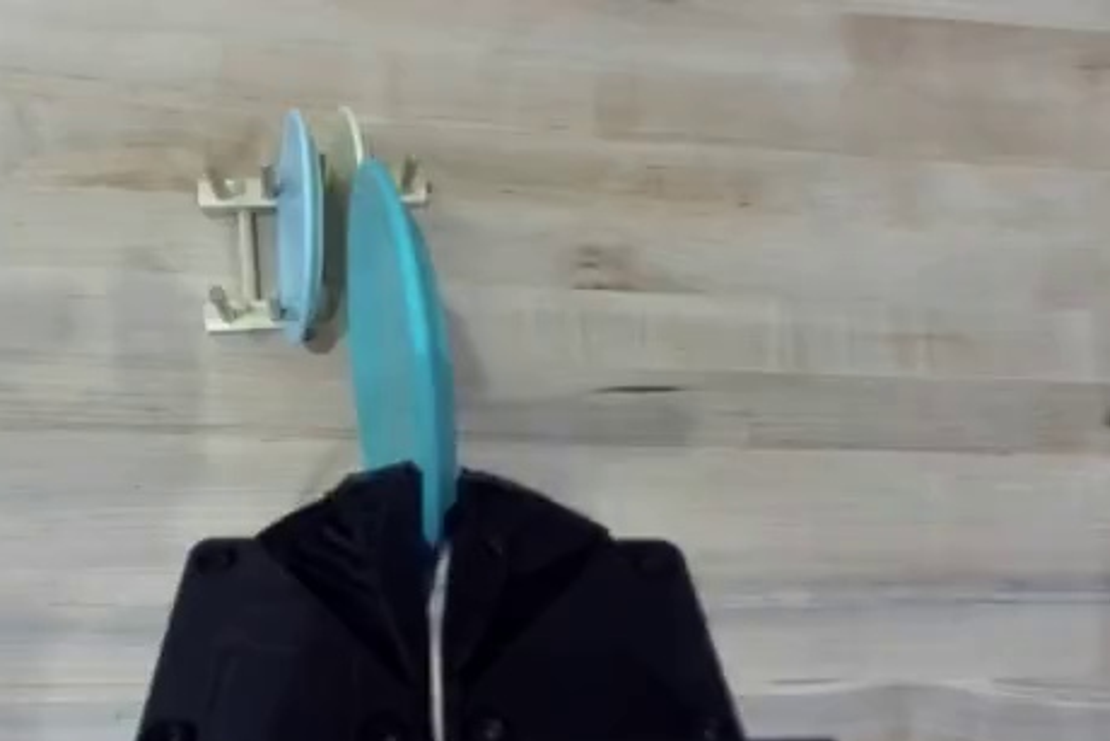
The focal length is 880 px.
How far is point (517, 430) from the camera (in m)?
0.512
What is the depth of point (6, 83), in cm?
48.9
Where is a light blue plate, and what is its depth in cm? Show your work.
Position in the image: (300, 179)
Edges: (299, 114), (299, 341)
Size in the image = 341 − 114 = 227 px
Actual size ≈ 10.4 cm
Depth = focal length × actual size / size in the image = 880 × 10.4 / 227 = 40.3 cm
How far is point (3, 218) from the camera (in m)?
0.485
